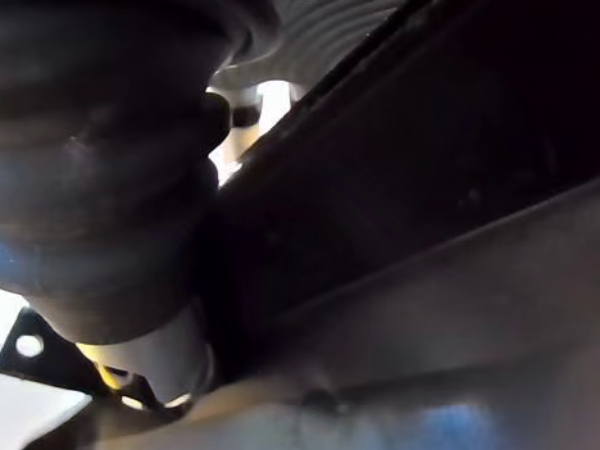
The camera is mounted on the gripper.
Distance of pixel (x=546, y=301) from the lens in m? Answer: 0.085 metres
What's the camera's distance to pixel (x=144, y=289) in m? Answer: 0.064 metres
Find the depth of pixel (x=509, y=167). (Unit: m) Answer: 0.076 metres
Tell me if pixel (x=60, y=308) is nearer to the camera than 0.04 metres. (Y/N) Answer: N
Find out if pixel (x=105, y=421) is farther than 0.05 metres from the camera
(Y/N) Answer: Y
